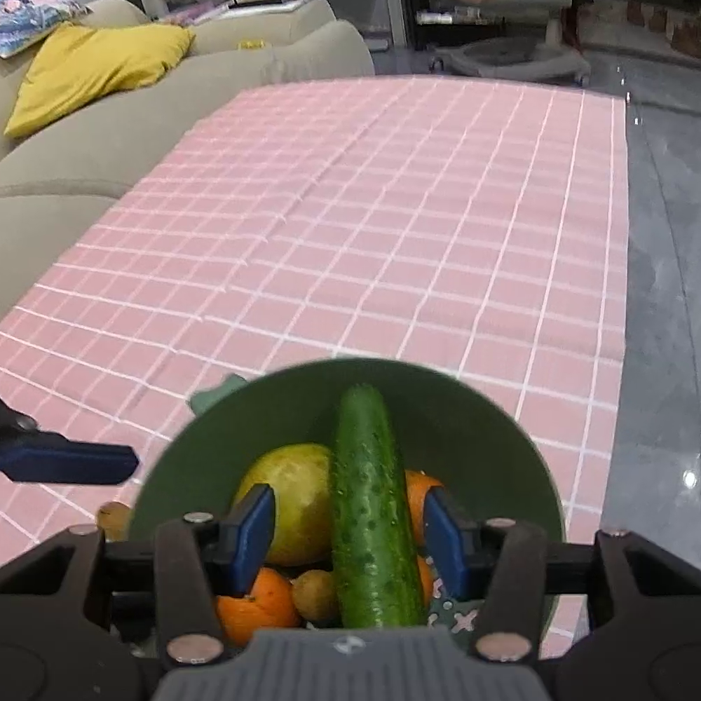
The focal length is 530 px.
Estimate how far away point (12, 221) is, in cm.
70.7
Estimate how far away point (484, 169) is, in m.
0.55
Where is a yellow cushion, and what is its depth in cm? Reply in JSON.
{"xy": [99, 69], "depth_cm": 103.9}
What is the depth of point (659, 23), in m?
2.48
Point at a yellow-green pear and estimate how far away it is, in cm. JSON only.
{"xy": [289, 497], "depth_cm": 25.3}
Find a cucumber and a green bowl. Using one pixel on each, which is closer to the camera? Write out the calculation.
Cucumber: at (373, 518), depth ≈ 21.8 cm
Green bowl: at (464, 413), depth ≈ 25.5 cm
Comparison: 21.8 < 25.5
Closer: cucumber
